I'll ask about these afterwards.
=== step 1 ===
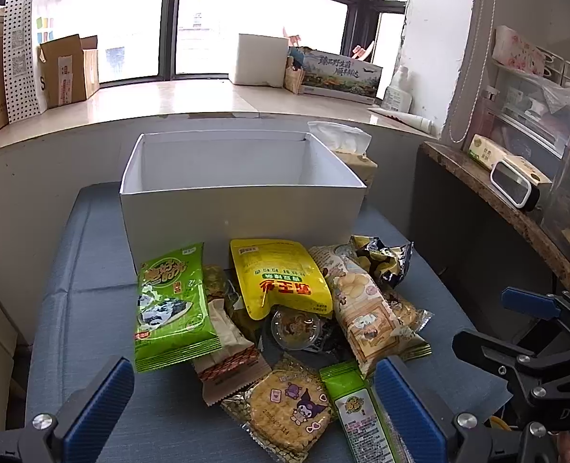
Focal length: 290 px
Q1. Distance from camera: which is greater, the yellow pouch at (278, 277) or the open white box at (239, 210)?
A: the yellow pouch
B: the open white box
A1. B

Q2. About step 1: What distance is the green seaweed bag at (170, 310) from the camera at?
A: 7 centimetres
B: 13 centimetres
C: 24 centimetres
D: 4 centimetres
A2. C

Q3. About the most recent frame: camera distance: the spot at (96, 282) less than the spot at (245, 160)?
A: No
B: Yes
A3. B

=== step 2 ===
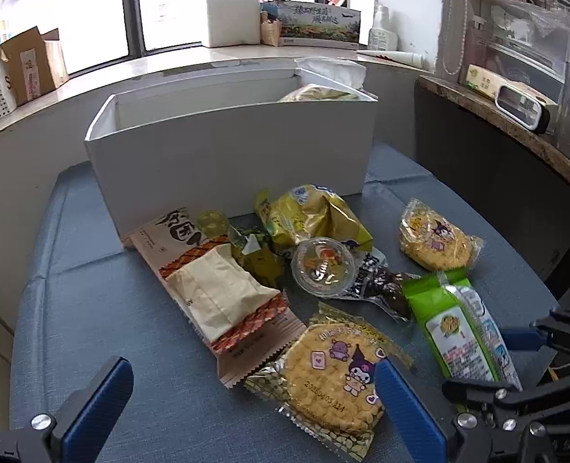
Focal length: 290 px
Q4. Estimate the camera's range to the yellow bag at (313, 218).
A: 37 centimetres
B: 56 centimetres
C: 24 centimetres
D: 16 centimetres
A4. C

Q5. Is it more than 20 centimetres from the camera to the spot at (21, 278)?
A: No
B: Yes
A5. B

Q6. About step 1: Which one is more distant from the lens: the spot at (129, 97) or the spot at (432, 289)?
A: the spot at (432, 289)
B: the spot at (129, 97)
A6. B

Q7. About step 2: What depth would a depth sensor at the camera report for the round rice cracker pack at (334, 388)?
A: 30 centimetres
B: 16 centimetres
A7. B

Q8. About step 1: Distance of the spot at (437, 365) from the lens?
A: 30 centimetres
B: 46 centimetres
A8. A

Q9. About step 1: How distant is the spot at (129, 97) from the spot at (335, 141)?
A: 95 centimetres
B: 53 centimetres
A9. B

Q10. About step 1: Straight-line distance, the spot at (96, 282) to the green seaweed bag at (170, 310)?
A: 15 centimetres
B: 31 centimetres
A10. A

